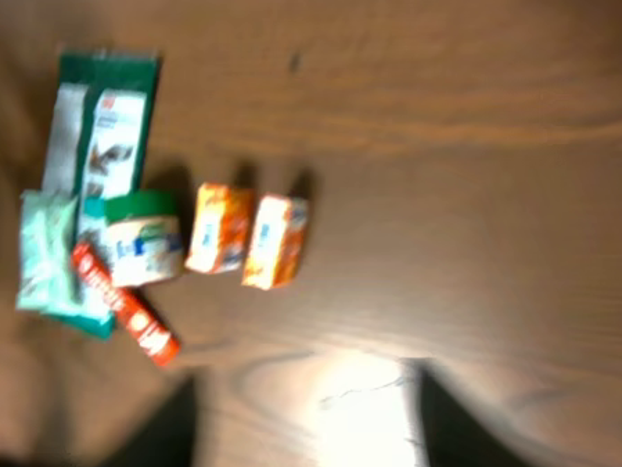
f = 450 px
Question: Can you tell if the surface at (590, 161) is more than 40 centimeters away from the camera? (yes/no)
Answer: No.

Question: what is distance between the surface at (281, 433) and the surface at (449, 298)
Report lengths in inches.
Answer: Approximately 7.9 inches.

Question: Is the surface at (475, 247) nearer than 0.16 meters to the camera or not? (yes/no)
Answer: No.

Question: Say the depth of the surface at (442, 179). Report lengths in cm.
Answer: I'd estimate 36.6 centimeters.

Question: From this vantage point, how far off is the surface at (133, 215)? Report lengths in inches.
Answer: It's roughly 15.8 inches from the lens.

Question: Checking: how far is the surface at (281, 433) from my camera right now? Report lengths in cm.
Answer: About 41.8 centimeters from the camera.

